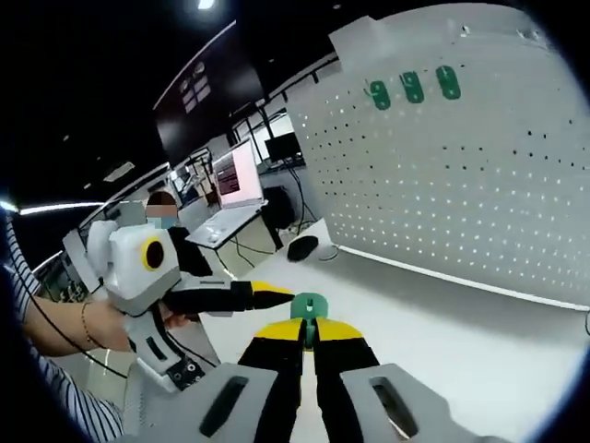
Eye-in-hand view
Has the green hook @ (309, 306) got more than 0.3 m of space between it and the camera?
No
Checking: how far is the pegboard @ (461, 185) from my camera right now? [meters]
Roughly 0.197 m from the viewpoint.
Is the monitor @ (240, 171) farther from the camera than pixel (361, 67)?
Yes
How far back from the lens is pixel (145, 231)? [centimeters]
About 11.8 cm from the camera.
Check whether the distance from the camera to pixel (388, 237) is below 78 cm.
Yes
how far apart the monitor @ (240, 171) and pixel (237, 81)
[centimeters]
Close to 34.4 cm.
